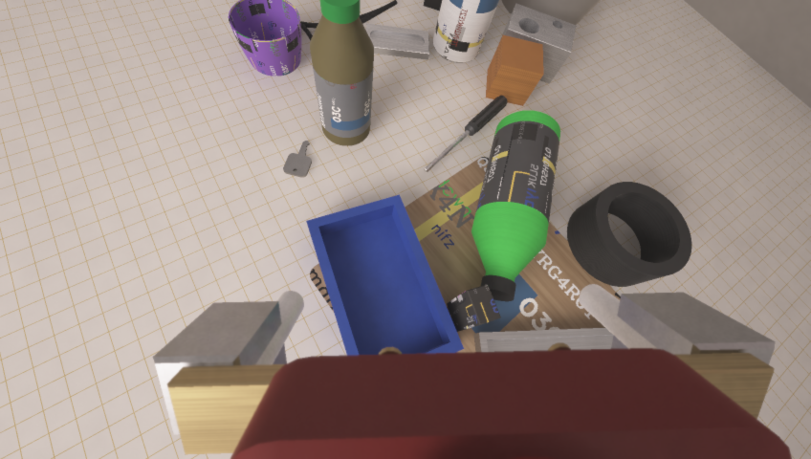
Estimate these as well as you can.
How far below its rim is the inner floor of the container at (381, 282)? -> around 0.9 inches
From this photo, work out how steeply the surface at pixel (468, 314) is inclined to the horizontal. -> around 90°
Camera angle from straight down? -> around 24°
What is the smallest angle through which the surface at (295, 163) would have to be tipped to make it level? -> around 1°
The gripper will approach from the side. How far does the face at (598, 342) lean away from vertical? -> around 90°
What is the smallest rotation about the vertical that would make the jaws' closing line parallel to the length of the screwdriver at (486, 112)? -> around 47°
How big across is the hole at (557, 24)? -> around 0.6 inches
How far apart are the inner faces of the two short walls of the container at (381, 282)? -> around 5.3 inches
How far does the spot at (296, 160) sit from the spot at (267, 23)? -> around 7.4 inches
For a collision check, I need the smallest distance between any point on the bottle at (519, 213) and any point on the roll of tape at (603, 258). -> around 1.7 inches
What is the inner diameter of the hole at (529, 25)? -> around 1.1 inches
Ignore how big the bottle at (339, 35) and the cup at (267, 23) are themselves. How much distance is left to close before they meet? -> around 2.7 inches
